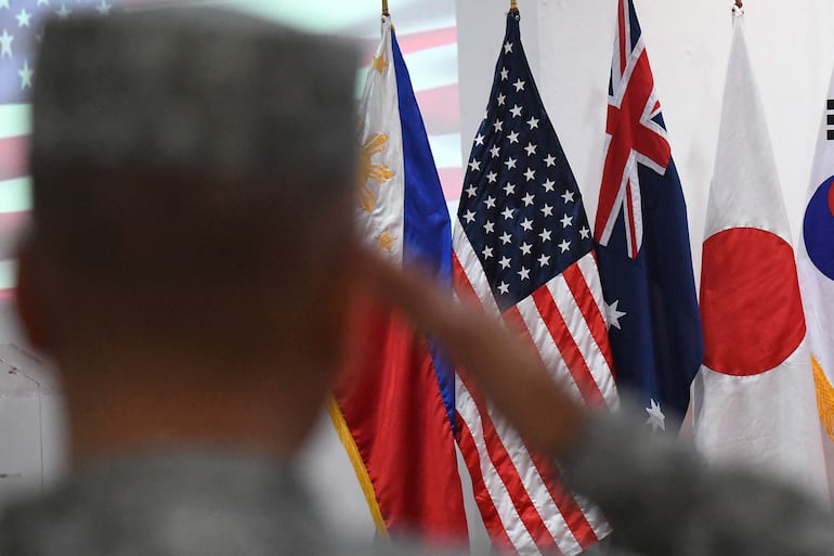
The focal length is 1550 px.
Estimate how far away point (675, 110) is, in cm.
422.1
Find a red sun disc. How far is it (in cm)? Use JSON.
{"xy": [748, 301], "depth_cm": 388.3}
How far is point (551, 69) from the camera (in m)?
4.102
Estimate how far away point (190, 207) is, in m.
1.631
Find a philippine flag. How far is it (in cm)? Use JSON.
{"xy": [386, 346], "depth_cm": 380.8}
